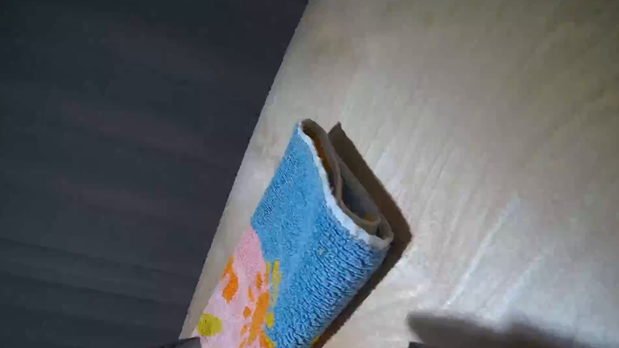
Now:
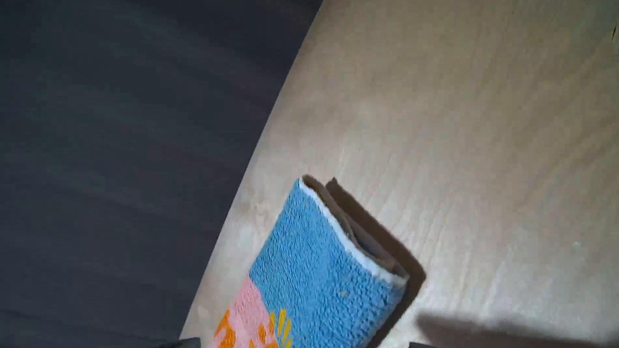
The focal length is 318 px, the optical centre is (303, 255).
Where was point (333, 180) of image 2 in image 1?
[338, 125]
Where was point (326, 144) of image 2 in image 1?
[335, 83]
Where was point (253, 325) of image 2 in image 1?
[252, 273]
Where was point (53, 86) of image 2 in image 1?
[75, 27]
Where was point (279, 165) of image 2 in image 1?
[291, 105]
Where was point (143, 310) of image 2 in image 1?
[173, 248]
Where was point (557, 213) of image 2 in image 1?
[558, 181]
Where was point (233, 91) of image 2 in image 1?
[258, 23]
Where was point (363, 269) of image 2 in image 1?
[341, 228]
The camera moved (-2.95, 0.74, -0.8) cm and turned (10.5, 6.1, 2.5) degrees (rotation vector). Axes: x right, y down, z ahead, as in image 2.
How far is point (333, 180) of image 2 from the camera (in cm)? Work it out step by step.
In image 1: (338, 125)
Lens distortion: small
Without the rotation = (338, 125) rotated by (-10.5, -6.1, -2.5) degrees = (299, 189)
Disparity in x = 299 - 333 = -34 px
Pixels from centre = 299 - 303 = -4 px
Depth = (focal length * move right - pixels from centre * move ahead) / disparity = (318 * (-2.95) - (-4) * (-0.8)) / (-34) = (-938.1 - 3.2) / (-34) = -941.3 / (-34) = 27.7 cm
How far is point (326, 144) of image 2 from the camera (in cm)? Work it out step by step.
In image 1: (335, 83)
Lens distortion: small
Without the rotation = (335, 83) rotated by (-10.5, -6.1, -2.5) degrees = (294, 152)
Disparity in x = 294 - 326 = -32 px
Pixels from centre = 294 - 303 = -9 px
Depth = (focal length * move right - pixels from centre * move ahead) / disparity = (318 * (-2.95) - (-9) * (-0.8)) / (-32) = (-938.1 - 7.2) / (-32) = -945.3 / (-32) = 29.5 cm
